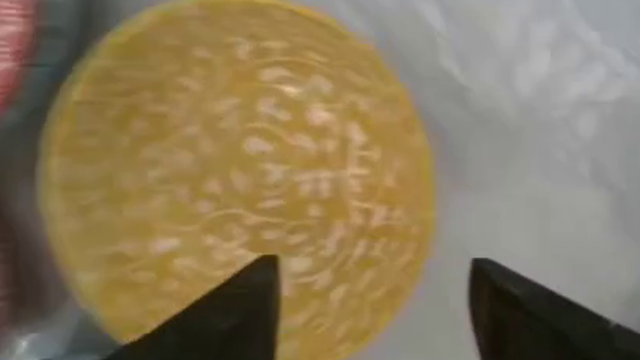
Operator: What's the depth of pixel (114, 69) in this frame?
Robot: approx. 5.3 inches
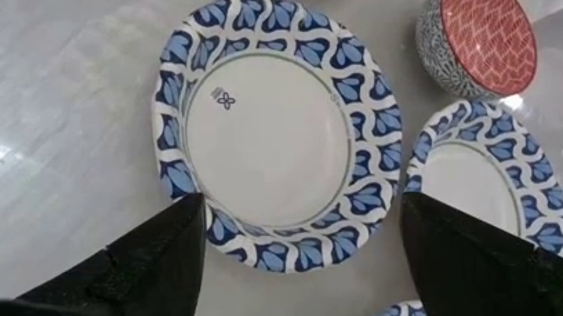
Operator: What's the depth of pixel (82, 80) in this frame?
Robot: approx. 10.9 inches
